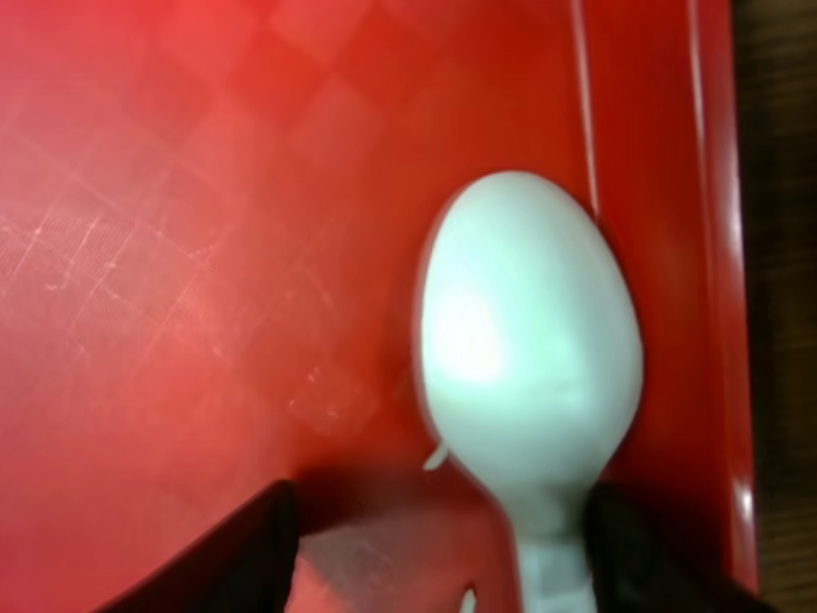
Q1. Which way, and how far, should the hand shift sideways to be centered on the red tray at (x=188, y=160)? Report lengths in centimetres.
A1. 4.1cm left

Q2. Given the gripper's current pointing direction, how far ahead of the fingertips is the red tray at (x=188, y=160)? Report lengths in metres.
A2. 0.018m

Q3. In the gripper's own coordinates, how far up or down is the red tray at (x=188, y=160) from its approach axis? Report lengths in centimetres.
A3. 5.5cm up

